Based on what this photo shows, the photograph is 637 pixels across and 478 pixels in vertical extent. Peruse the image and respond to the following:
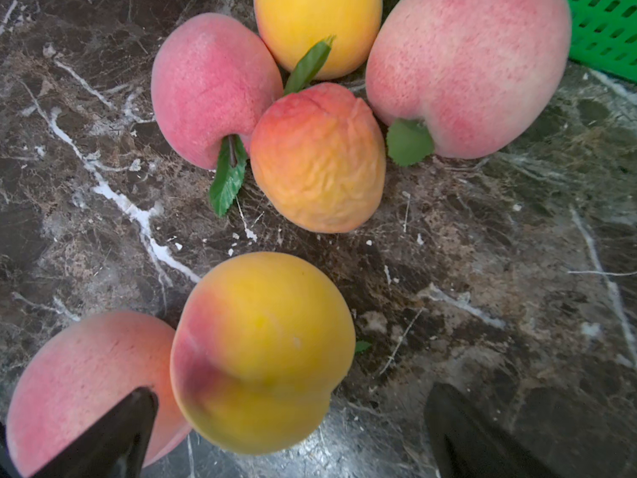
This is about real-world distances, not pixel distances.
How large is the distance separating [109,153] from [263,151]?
0.159 metres

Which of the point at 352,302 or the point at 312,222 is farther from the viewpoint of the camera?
the point at 352,302

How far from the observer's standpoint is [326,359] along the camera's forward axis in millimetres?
113

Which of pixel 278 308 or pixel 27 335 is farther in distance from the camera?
pixel 27 335

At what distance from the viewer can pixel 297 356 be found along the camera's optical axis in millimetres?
103

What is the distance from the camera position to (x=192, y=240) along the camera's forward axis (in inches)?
7.48

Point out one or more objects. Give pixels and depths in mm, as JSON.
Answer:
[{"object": "blushed yellow peach", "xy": [262, 350], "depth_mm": 99}, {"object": "pink peach", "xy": [86, 381], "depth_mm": 107}, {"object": "counter", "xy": [503, 294], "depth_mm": 169}]

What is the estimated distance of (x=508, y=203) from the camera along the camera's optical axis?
178mm

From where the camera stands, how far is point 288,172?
12.8cm

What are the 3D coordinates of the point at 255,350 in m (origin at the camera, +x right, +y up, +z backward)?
(-0.023, -0.037, -0.099)

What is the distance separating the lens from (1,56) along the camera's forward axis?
238 millimetres

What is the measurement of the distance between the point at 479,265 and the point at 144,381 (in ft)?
0.593

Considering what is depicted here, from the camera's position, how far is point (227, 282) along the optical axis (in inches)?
4.35

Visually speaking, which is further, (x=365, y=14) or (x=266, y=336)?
(x=365, y=14)

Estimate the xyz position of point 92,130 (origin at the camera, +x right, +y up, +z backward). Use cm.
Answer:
(-18.3, 8.2, -21.4)

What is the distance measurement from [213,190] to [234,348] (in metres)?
0.107

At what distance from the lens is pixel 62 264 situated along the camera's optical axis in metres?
0.195

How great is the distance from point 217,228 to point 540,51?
0.593 ft
